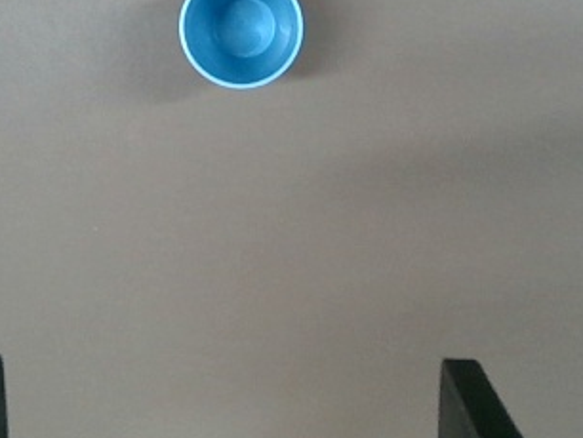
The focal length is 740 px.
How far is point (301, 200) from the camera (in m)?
0.588
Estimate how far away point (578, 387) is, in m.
0.614
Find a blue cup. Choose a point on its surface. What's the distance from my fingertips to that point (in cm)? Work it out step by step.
Where the fingertips would meet: at (222, 403), depth ≈ 16.4 cm
Blue cup: at (239, 21), depth ≈ 52.5 cm
Ahead = object depth − fingertip depth = 52.5 − 16.4 = 36.1 cm
Right of the fingertips ≈ -1.1 cm
Down from the fingertips ≈ -13.5 cm
Distance = √(ahead² + right² + down²) = √(36.1² + (-1.1)² + (-13.5)²) = 38.6 cm
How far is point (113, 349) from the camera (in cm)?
60.1
